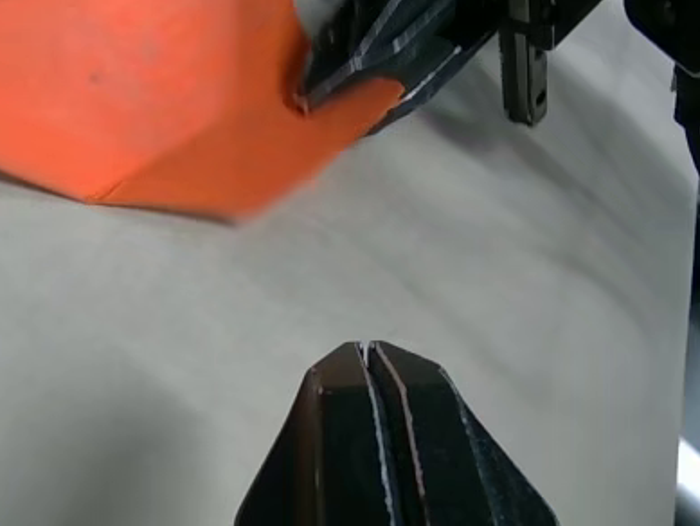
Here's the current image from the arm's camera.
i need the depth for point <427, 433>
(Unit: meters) 0.069
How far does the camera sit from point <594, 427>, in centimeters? 19.6
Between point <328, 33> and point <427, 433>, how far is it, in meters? 0.158
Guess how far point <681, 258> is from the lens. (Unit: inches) 10.8
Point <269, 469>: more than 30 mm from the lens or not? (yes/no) yes
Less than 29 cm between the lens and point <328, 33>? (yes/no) yes
